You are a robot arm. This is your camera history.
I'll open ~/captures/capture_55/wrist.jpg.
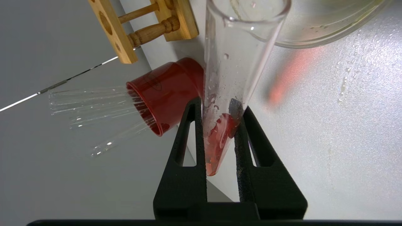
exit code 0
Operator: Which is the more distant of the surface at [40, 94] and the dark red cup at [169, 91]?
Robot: the surface at [40, 94]
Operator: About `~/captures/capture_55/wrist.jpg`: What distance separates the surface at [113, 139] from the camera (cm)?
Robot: approx. 43.5 cm
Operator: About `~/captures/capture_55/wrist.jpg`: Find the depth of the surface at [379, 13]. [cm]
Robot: approx. 10.5 cm
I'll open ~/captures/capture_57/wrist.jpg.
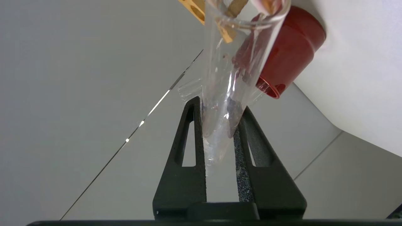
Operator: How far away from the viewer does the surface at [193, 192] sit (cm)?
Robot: approx. 7.2 cm
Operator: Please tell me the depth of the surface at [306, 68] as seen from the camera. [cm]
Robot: approx. 36.1 cm
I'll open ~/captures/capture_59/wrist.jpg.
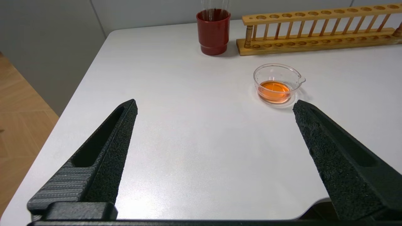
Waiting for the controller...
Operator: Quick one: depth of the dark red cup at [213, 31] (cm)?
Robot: approx. 47.0 cm
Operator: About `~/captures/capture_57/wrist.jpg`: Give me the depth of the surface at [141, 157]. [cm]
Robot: approx. 48.4 cm
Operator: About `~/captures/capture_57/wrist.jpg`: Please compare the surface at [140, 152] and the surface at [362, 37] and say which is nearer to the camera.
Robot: the surface at [362, 37]
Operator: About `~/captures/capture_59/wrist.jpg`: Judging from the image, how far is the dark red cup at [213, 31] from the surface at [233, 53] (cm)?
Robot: approx. 7.9 cm
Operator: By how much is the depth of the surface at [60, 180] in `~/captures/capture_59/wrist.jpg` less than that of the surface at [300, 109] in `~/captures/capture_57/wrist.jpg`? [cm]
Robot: 43.2 cm
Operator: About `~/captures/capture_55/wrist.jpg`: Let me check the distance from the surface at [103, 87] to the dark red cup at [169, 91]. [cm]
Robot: approx. 22.4 cm
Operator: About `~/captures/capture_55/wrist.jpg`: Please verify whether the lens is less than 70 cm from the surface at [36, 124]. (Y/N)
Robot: Y
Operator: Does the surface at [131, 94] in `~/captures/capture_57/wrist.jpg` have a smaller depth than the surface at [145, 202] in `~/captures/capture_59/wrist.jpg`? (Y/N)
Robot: N
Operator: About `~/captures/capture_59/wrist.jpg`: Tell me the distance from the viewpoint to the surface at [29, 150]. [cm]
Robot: approx. 139.0 cm
